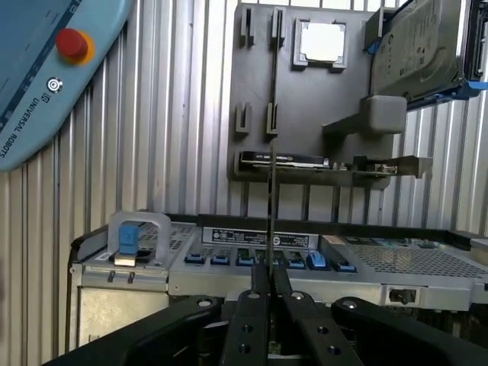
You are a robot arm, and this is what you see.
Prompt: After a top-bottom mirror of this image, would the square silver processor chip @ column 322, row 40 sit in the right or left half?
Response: right

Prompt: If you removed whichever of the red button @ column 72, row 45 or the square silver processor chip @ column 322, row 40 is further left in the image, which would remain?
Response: the square silver processor chip

